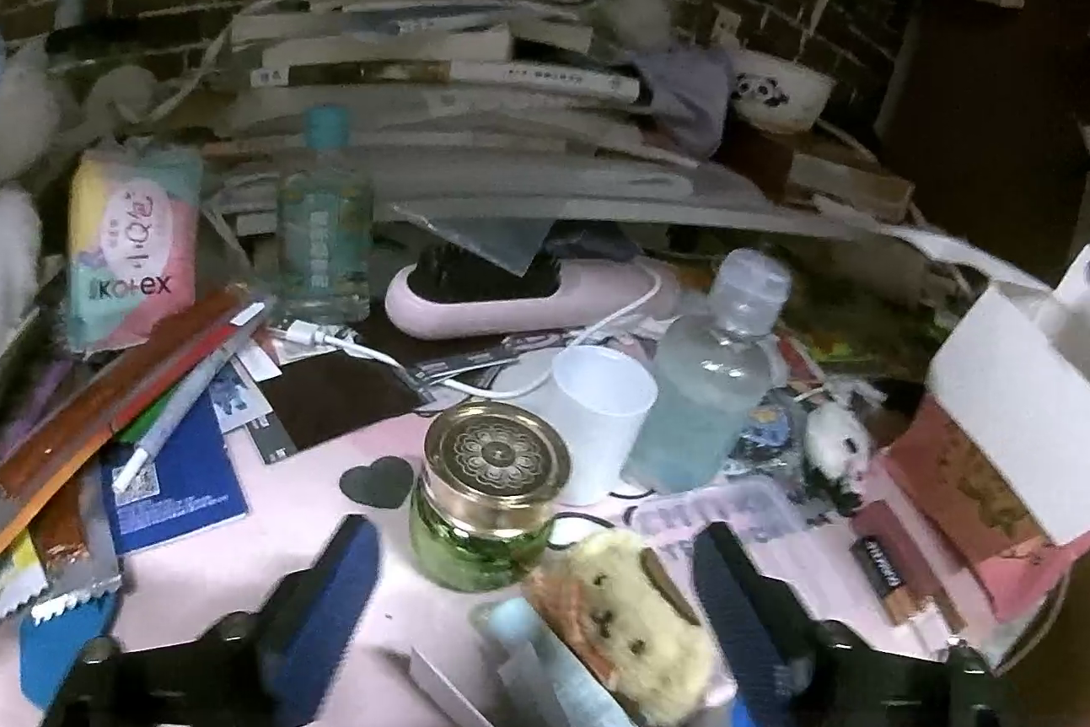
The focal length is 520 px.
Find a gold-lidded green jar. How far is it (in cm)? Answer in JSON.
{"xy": [495, 468], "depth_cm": 14.6}
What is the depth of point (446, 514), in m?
0.143
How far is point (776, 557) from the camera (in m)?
0.200
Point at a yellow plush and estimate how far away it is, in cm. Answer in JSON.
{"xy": [603, 594], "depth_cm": 14.8}
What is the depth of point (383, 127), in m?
0.256
